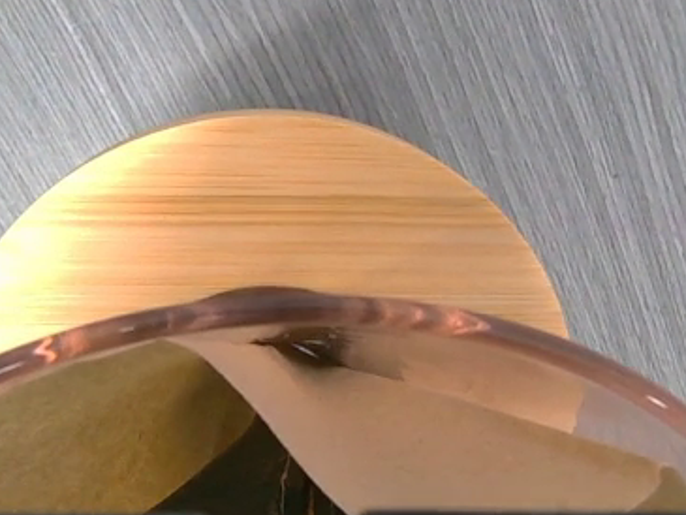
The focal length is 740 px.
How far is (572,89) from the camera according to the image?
0.27 m

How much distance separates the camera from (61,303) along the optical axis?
0.13 metres

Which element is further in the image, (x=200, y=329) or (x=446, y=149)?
(x=446, y=149)

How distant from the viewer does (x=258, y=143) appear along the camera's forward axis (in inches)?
4.96

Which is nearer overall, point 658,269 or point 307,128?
point 307,128

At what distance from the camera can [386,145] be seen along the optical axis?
0.424ft

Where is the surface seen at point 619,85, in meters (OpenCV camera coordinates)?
(0.101, -0.063, 0.275)

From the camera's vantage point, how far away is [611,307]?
0.30m

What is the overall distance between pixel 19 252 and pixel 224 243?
0.04m

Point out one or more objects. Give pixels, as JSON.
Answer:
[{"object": "tan coffee filter", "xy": [453, 444]}]

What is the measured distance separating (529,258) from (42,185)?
189 millimetres

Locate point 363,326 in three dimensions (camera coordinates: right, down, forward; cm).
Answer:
(0.4, 1.2, 13.0)

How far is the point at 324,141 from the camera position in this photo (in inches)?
5.01

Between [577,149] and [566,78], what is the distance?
0.03 m

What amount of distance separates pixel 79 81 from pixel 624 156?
200 millimetres

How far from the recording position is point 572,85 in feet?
0.90

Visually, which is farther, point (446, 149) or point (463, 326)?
point (446, 149)

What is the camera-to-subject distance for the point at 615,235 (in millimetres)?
291
